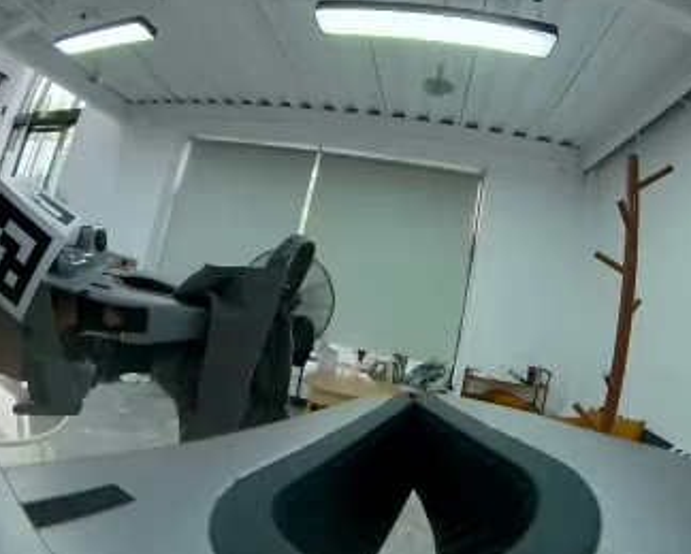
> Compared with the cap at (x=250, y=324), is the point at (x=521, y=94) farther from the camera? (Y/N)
Y
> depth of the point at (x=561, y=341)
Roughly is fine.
Around 244 cm.
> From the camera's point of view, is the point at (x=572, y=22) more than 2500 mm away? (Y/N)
N
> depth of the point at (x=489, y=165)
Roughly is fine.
The depth is 269 cm.
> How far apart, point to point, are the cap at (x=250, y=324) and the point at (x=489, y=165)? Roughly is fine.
Just about 302 cm.
